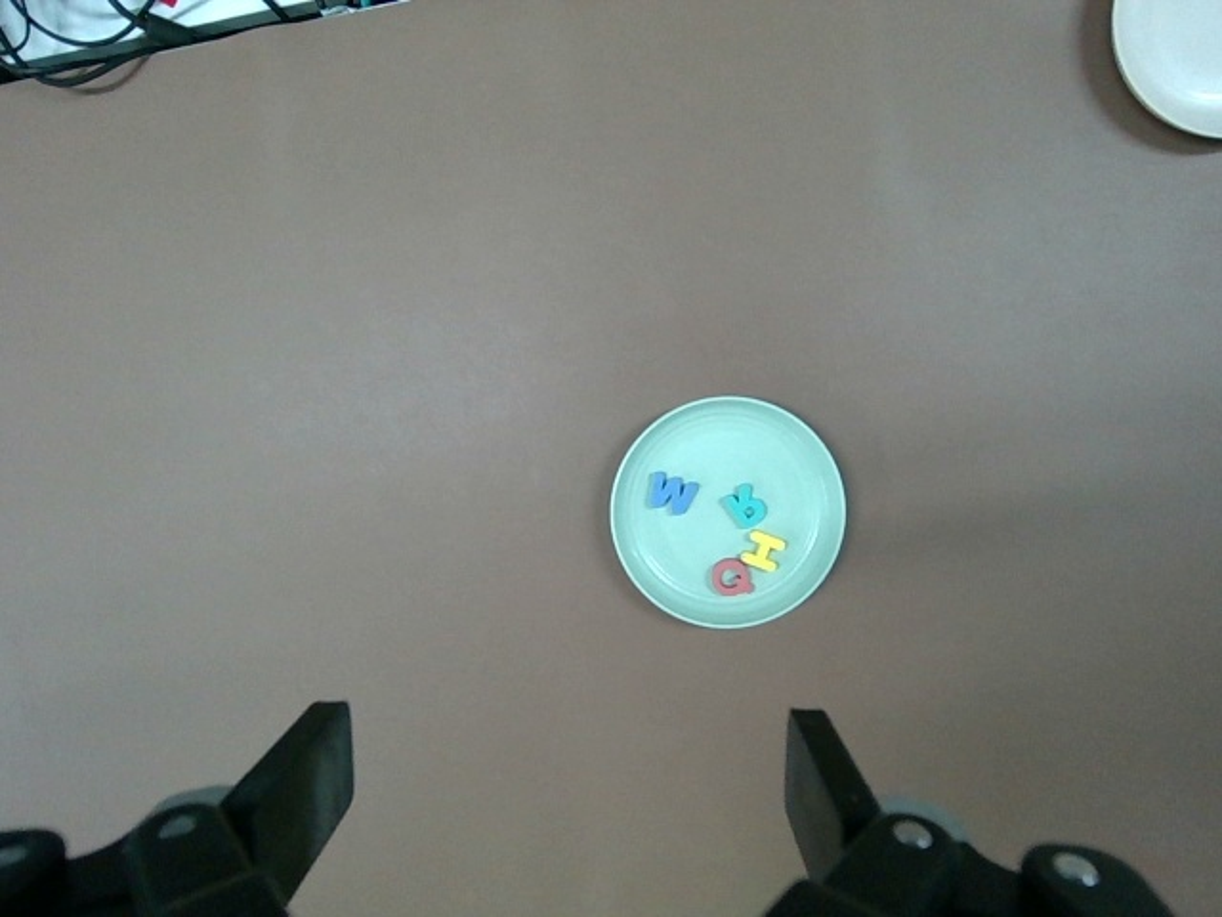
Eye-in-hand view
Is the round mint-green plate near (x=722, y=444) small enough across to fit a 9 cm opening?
No
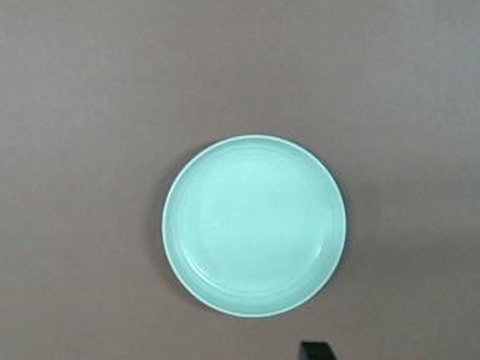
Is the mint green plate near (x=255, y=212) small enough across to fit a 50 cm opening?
Yes
